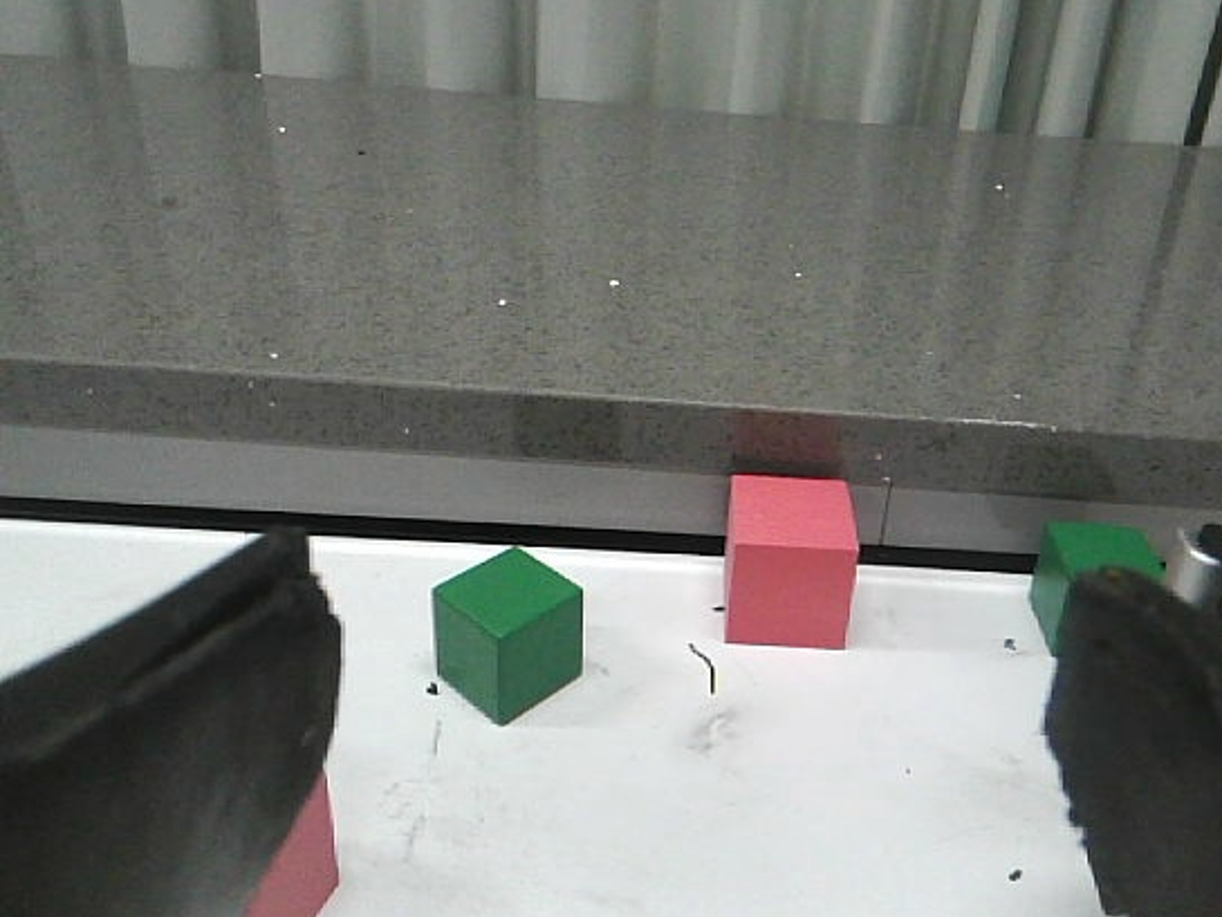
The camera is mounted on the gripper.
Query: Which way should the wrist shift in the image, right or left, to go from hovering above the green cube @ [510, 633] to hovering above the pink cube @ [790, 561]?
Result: Right
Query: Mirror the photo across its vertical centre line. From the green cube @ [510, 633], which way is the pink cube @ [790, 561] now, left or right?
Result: Left
